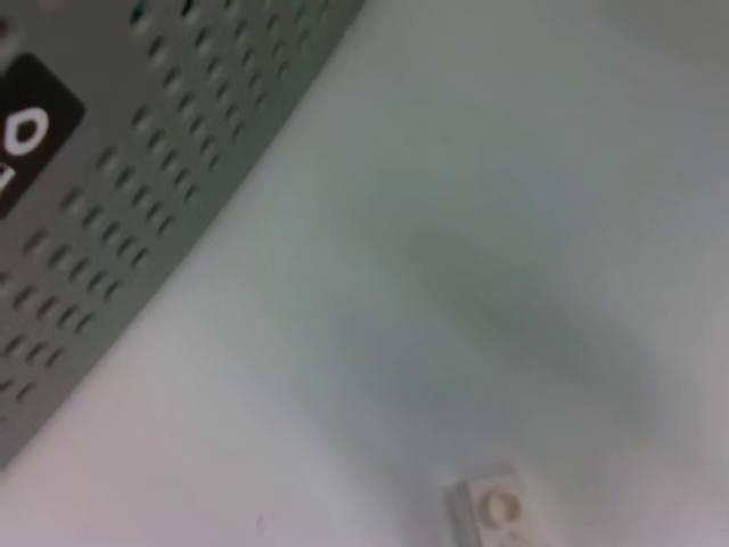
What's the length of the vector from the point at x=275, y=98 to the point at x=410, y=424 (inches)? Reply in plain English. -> The straight-line distance between the point at x=275, y=98 and the point at x=410, y=424 is 3.9 in.
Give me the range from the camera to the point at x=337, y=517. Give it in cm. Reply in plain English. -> The distance from the camera to the point at x=337, y=517 is 19.4 cm.
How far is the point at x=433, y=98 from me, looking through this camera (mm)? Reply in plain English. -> The point at x=433, y=98 sits 220 mm from the camera.
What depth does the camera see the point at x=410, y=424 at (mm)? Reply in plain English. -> From the lens, the point at x=410, y=424 is about 199 mm away.
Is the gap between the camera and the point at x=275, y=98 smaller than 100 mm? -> No.
